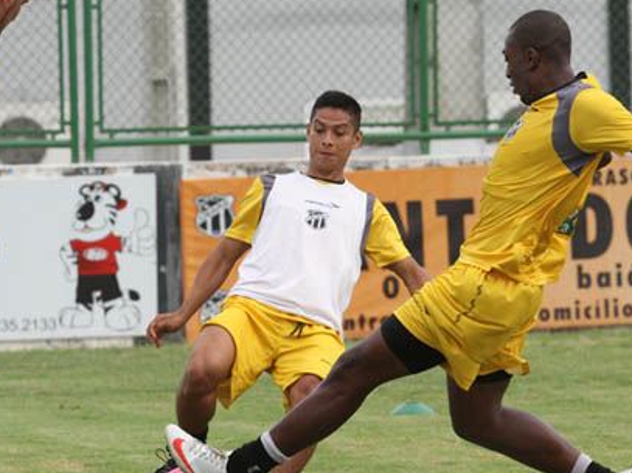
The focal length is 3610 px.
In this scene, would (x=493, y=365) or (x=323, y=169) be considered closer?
(x=493, y=365)

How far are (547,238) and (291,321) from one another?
233cm

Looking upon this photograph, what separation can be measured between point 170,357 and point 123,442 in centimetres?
758

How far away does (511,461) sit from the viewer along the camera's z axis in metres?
16.4

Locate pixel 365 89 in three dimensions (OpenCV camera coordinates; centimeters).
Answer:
(40, -118, 2892)

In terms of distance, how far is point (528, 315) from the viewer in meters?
12.1

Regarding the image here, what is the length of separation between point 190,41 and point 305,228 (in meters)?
14.7

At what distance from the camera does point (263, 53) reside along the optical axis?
95.5 feet

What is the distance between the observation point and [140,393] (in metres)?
22.3

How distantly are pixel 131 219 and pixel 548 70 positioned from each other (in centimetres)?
1443

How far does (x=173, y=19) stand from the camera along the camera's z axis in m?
29.2

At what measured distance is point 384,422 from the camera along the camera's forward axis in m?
19.3

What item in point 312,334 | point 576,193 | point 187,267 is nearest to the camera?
point 576,193

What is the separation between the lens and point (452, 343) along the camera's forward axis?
12.0 metres

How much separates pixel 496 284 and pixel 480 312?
120mm

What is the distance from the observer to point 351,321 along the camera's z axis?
88.4ft

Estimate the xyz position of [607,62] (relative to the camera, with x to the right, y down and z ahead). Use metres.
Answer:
(2.46, -1.47, 30.49)

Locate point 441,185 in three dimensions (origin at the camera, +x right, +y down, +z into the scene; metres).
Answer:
(0.95, -0.39, 27.23)

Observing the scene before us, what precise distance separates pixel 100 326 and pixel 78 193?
3.27 ft

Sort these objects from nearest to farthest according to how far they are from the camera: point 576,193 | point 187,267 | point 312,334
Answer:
point 576,193 → point 312,334 → point 187,267

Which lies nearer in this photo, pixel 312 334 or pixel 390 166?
pixel 312 334

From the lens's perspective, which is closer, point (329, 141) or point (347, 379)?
point (347, 379)

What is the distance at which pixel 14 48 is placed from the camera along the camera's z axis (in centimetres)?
2819
